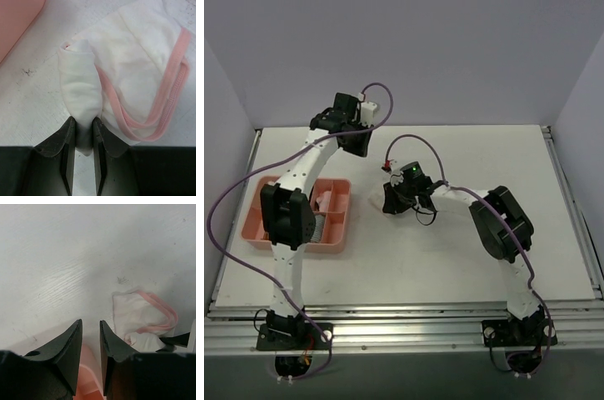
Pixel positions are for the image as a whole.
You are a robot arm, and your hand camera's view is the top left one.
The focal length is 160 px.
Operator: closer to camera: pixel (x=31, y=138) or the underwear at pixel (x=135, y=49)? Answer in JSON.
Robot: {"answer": "underwear at pixel (x=135, y=49)"}
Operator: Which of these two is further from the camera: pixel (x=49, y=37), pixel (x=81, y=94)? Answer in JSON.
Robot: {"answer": "pixel (x=49, y=37)"}
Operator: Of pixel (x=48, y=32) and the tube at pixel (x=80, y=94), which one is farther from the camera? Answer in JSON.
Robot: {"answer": "pixel (x=48, y=32)"}
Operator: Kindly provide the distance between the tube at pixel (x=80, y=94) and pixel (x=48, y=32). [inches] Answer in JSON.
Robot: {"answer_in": 3.1}
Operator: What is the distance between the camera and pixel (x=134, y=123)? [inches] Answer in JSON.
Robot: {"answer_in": 5.3}
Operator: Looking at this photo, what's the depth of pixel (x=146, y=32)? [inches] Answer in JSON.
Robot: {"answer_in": 5.3}
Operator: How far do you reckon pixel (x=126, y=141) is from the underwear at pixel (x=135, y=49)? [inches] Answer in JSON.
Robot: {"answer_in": 3.1}
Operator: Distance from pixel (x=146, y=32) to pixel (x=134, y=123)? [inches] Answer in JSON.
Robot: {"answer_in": 3.0}
